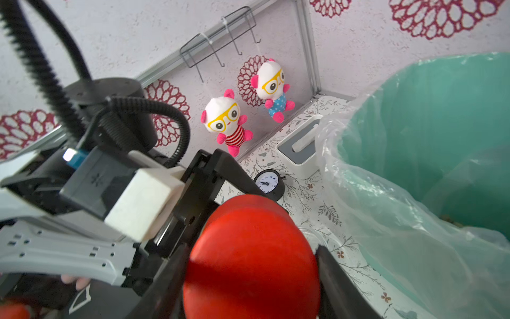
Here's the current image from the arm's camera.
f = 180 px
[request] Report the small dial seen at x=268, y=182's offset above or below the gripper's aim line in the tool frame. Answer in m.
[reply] In gripper coordinates, the vertical correction needed to align with the small dial seen at x=268, y=182 is 0.201 m down.
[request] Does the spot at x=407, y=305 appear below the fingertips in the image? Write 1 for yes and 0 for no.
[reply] 1.
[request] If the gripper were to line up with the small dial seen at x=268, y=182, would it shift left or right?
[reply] The small dial seen at x=268, y=182 lies to the gripper's right.
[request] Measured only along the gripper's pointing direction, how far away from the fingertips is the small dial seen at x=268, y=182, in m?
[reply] The gripper's remaining advance to be level with the small dial seen at x=268, y=182 is 0.361 m.
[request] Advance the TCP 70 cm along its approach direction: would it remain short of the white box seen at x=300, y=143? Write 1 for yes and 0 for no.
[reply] 0
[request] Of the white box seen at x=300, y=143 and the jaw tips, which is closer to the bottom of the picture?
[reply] The jaw tips are nearer the bottom of the picture than the white box seen at x=300, y=143.
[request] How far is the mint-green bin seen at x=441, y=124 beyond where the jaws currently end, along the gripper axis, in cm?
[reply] Counting only the direction the gripper points, the mint-green bin seen at x=441, y=124 is ahead of the jaw tips by 18.9 cm.
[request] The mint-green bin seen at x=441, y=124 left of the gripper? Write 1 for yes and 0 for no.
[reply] 0
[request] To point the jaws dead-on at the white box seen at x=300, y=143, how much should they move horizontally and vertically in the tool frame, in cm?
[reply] Aligning the claw with the white box seen at x=300, y=143 in the gripper's own frame takes 13.0 cm right and 10.6 cm down.
